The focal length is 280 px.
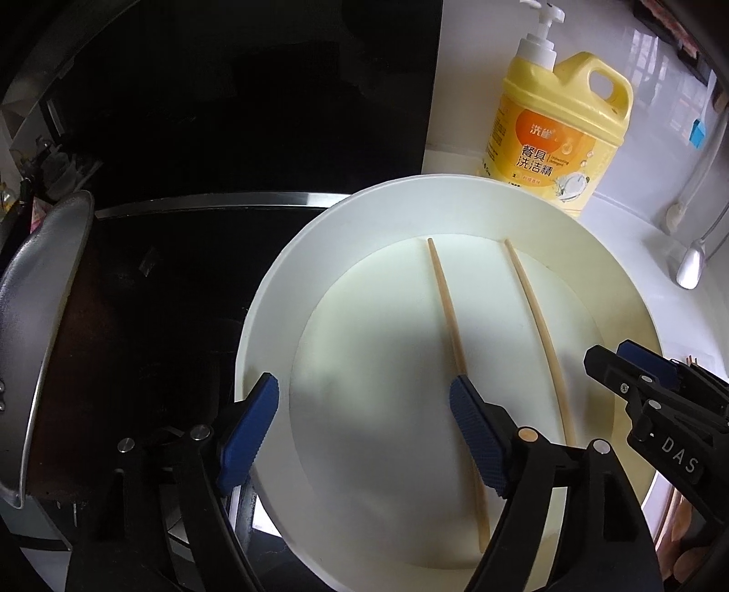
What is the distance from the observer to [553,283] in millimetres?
212

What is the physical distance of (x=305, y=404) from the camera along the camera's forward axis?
0.533 ft

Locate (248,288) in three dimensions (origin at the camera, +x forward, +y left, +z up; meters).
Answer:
(0.234, 0.104, 0.014)

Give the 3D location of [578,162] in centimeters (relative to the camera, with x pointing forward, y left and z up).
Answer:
(18.3, -20.5, 13.6)

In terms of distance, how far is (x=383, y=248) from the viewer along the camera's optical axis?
0.221 m

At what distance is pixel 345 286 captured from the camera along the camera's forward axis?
0.205m

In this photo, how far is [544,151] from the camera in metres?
0.185

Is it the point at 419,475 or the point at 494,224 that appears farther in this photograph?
the point at 494,224

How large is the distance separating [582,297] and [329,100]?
0.285 metres

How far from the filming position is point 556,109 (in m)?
0.146

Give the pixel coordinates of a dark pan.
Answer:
(46,341)

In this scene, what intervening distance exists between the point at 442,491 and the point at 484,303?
5.41 inches

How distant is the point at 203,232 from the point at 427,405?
0.289m

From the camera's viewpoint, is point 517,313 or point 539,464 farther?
point 517,313

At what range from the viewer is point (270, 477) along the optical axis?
10.1 centimetres

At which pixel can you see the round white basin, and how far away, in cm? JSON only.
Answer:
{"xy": [273, 318], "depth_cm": 14.7}

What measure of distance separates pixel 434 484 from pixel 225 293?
0.224m

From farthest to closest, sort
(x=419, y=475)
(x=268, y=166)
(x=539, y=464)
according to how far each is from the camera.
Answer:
(x=268, y=166) → (x=419, y=475) → (x=539, y=464)

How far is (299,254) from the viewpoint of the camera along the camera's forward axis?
0.158 meters
